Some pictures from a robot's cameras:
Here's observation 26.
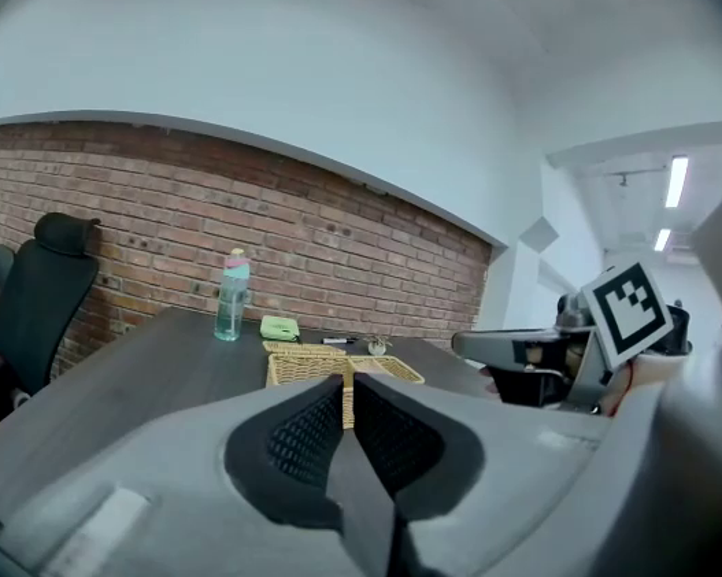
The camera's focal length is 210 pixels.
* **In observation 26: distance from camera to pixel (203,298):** 0.69 meters
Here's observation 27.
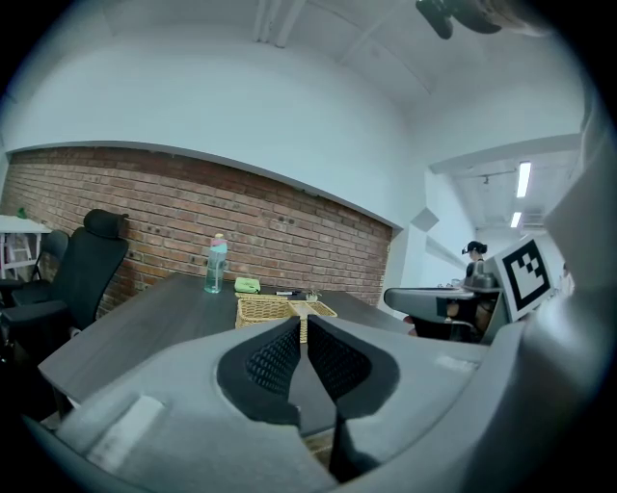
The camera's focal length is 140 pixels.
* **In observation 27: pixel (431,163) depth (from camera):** 1.14 meters
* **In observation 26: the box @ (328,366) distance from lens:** 0.44 meters
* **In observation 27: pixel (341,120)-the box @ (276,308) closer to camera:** the box @ (276,308)
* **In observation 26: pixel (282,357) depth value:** 0.39 meters
